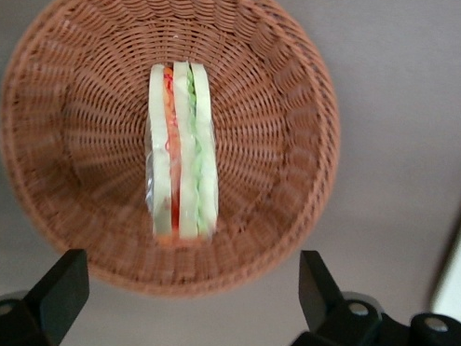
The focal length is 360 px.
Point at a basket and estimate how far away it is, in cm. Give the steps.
Location: (295, 89)
Endpoints: (30, 26), (311, 228)
Apparent size = √((311 - 30)² + (228 - 26)²) = 346 px
Real size ≈ 28.8 cm
Depth = focal length · real size / apparent size = 360 · 28.8 / 346 = 30.0 cm
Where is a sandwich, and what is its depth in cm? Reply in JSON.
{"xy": [182, 149], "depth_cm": 26.8}
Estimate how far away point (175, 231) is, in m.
0.25
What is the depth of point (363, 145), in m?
0.36
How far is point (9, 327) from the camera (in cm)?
9.6
